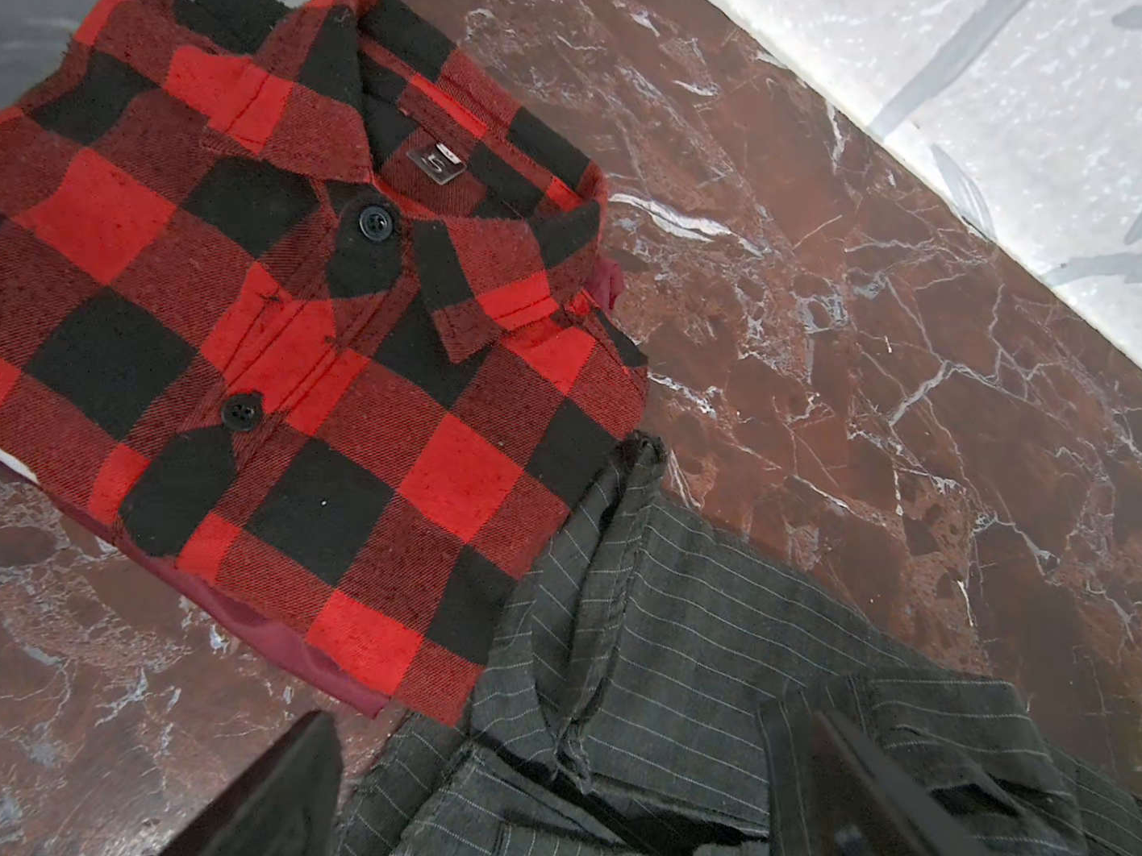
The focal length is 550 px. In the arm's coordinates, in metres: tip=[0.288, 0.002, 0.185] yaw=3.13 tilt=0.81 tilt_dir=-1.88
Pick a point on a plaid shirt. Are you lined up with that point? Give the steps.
Plaid shirt: pixel (282, 344)
Spot straight below the gripper: (467, 677)
Error right in the picture ≈ -0.076 m
Error up in the picture ≈ 0.110 m
Picture right, in the arm's axes = (cos(yaw), sin(yaw)) = (cos(3.13), sin(3.13)) = (-1.000, 0.012)
Picture up, in the arm's axes = (-sin(yaw), cos(yaw)) = (-0.012, -1.000)
Move = error right · picture right + error up · picture up = -0.076 · (-1.000, 0.012) + 0.110 · (-0.012, -1.000) = (0.075, -0.111) m
Goal = tip + move = (0.288, 0.002) + (0.075, -0.111) = (0.363, -0.109) m
Length of the move = √(0.075² + (-0.111)²) = 0.134 m
Lined up (within 0.02 m)? 0.134 ≥ 0.02, so no
